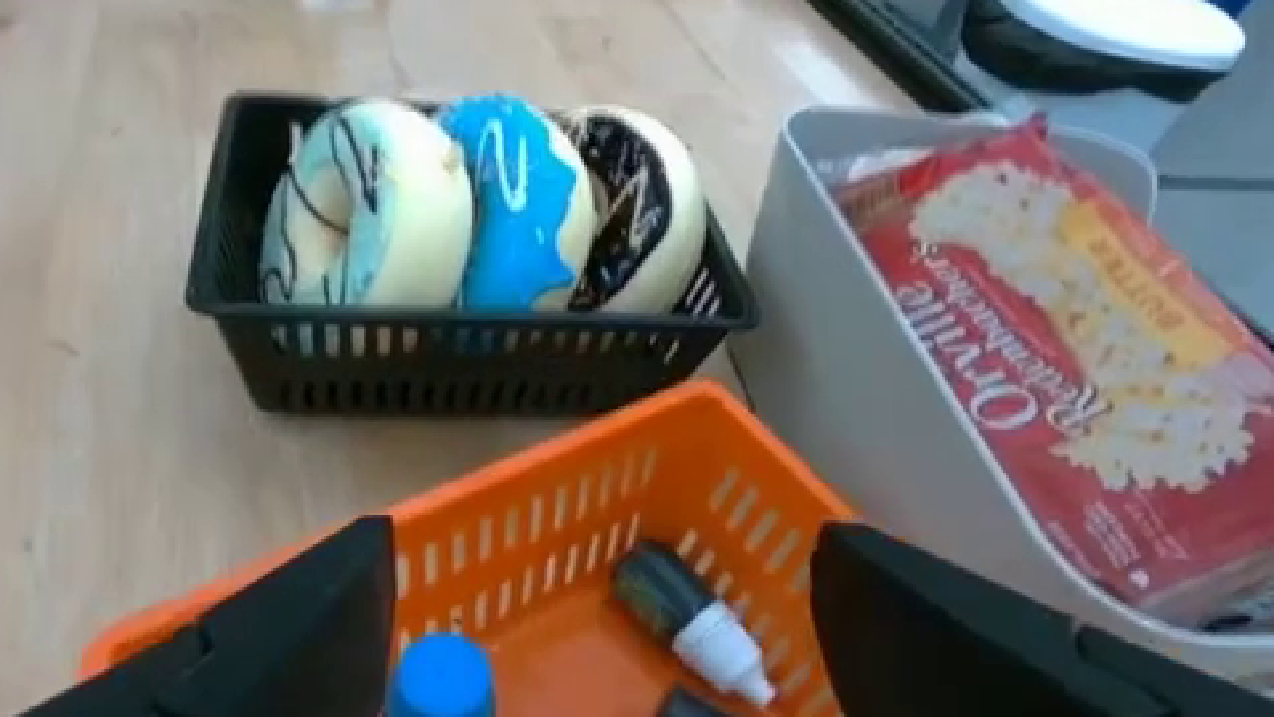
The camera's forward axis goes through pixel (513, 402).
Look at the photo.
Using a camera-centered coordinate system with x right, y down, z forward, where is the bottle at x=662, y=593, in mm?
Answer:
35, 46, 211
